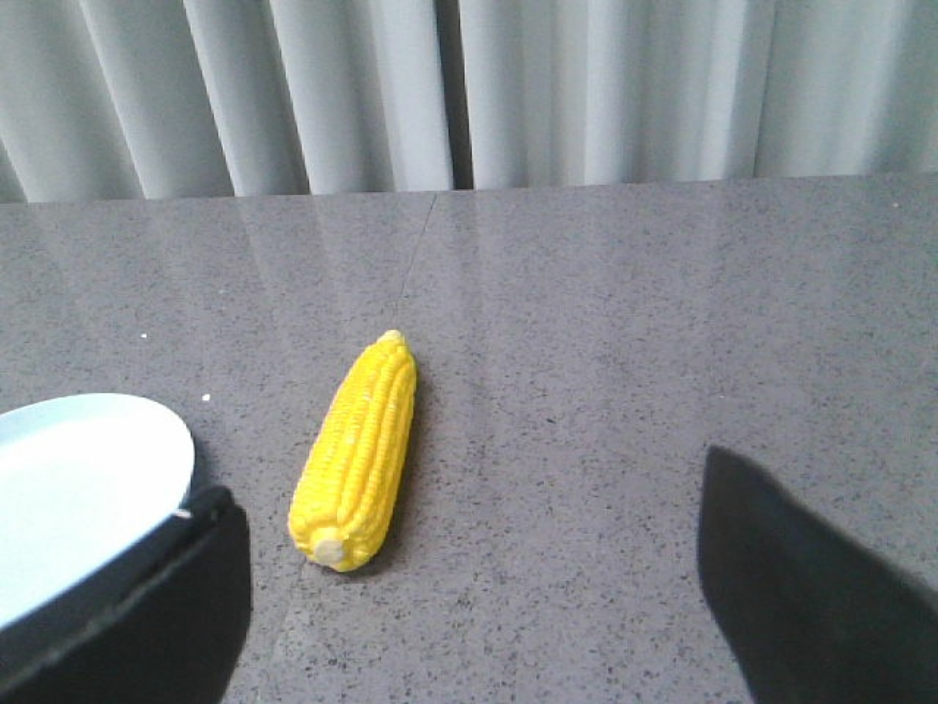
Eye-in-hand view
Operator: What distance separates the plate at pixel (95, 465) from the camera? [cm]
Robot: About 43.7 centimeters
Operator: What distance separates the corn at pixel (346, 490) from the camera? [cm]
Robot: About 34.5 centimeters
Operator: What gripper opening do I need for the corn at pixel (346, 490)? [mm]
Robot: About 45 millimeters
